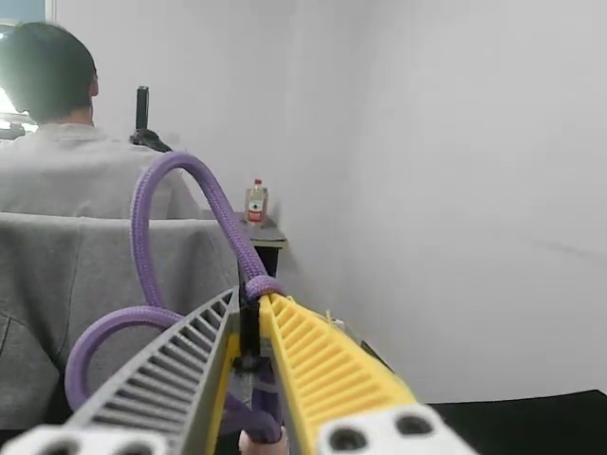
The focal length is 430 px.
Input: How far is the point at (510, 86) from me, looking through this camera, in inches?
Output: 35.9in
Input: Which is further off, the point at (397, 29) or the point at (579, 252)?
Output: the point at (397, 29)
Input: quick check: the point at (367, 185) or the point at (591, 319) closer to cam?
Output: the point at (591, 319)
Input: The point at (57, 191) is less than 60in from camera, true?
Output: yep
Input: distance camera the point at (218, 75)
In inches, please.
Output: 74.1in
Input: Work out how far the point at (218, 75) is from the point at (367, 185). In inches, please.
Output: 34.2in
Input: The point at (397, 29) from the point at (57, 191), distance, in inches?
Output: 42.3in
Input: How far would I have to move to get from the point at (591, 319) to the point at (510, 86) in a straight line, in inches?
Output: 19.3in
